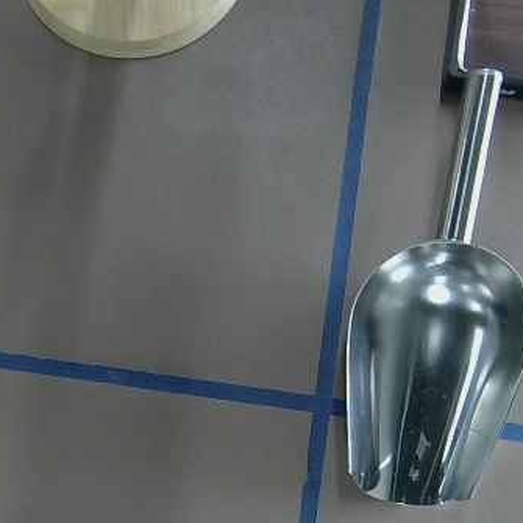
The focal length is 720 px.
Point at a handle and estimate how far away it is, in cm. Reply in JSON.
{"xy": [483, 83], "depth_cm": 38.4}
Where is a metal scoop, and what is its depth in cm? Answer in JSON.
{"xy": [441, 323], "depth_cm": 39.4}
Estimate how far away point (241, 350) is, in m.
0.430
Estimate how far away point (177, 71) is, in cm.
45.5
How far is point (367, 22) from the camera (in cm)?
45.3
